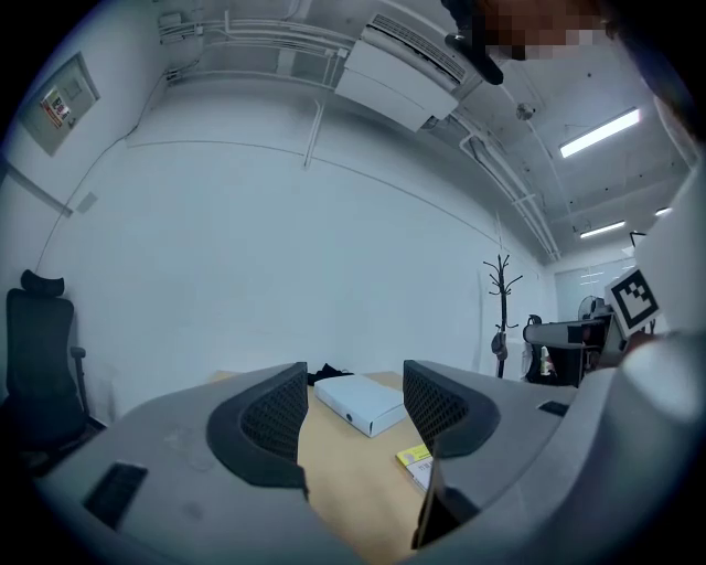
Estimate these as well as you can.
If I'm looking through this camera, how far away is the spot at pixel (458,318)?
A: 167 millimetres
B: 330 millimetres
C: 652 millimetres
D: 1287 millimetres
D
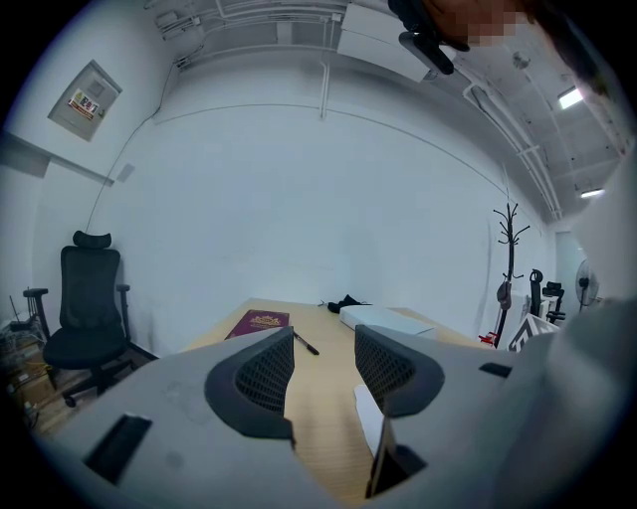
If I'm looking through this camera, how far away is the spot at pixel (358,181)?
A: 459 millimetres
B: 874 millimetres
B
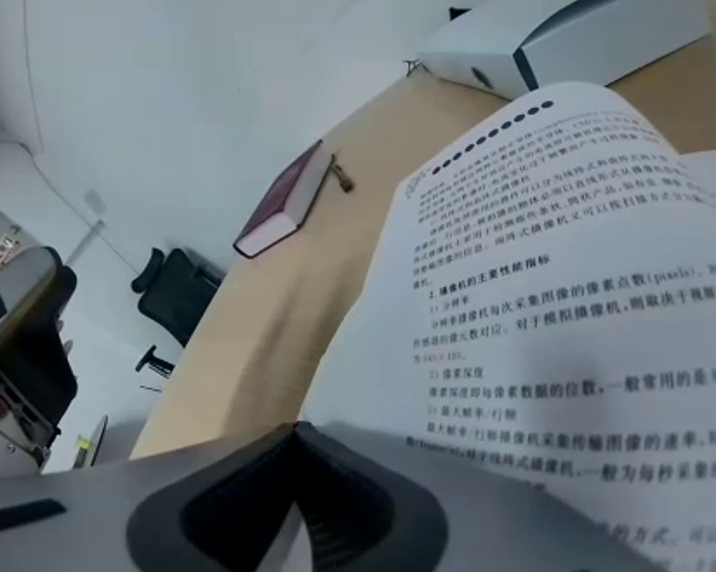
If I'm looking through this camera, how far away is the spot at pixel (176,193)?
A: 606 millimetres
B: 1051 millimetres
B
